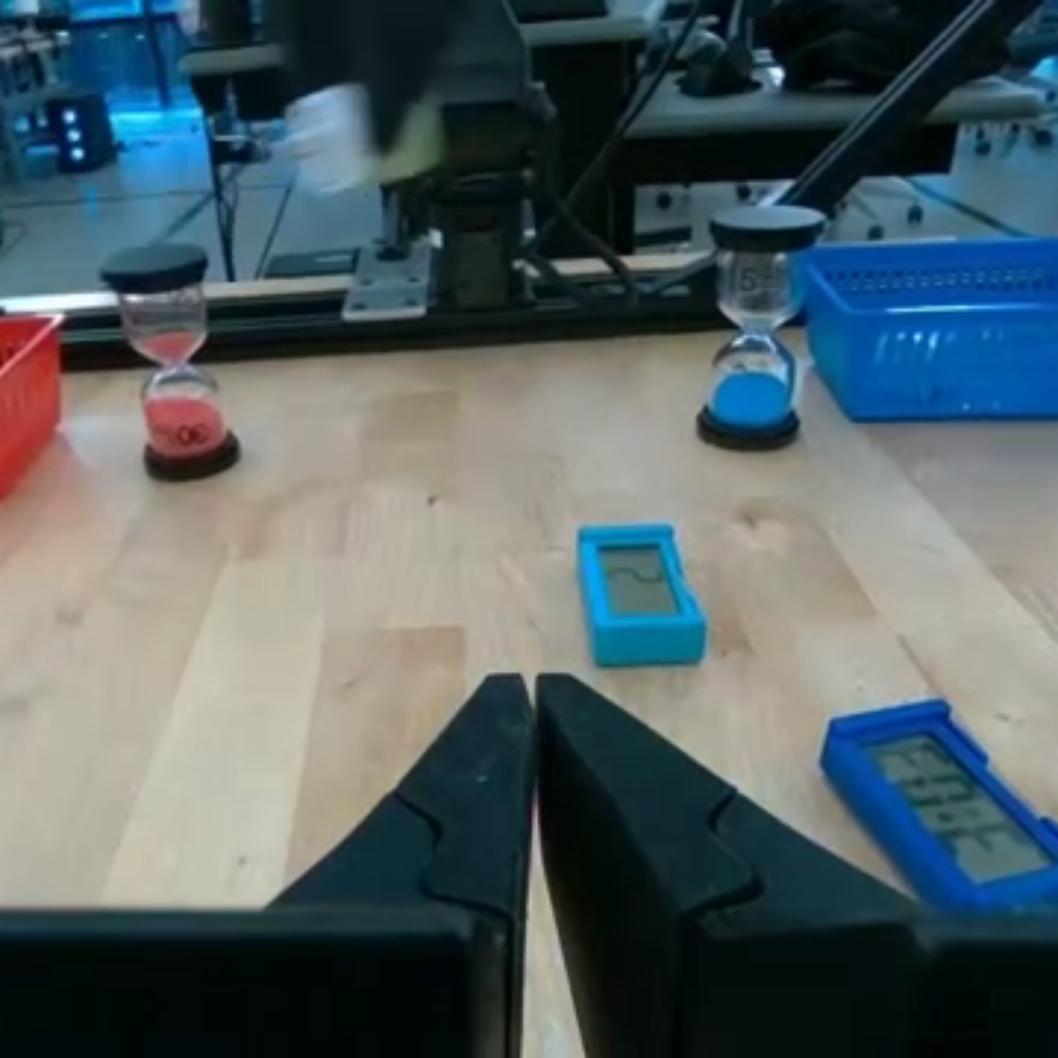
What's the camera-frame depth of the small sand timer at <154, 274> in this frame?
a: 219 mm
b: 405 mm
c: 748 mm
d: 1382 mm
b

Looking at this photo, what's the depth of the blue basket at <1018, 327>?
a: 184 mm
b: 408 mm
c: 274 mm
b

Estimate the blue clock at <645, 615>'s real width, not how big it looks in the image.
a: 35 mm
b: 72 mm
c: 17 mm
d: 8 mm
a

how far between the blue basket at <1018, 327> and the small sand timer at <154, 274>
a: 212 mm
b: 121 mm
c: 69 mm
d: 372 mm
d

